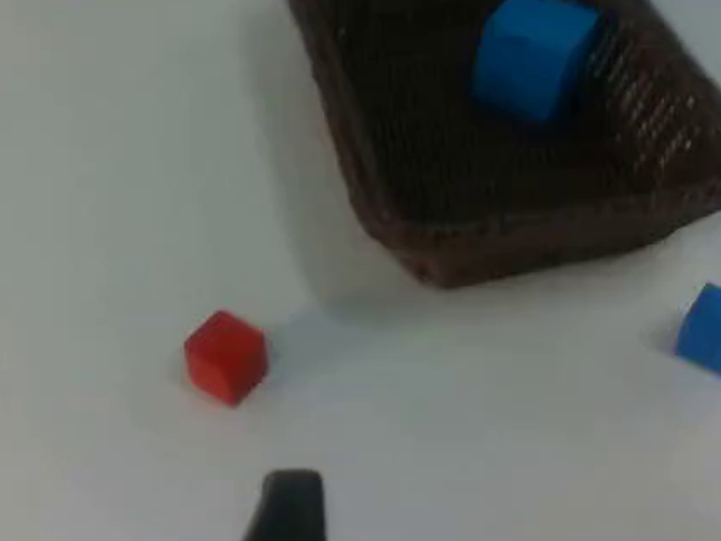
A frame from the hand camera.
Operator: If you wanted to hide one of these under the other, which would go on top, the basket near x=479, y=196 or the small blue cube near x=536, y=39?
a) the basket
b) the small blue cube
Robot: a) the basket
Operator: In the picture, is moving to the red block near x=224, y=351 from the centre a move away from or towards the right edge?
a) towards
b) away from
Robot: b) away from
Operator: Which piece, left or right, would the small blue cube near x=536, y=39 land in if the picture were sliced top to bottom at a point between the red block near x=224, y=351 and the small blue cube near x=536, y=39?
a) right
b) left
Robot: a) right
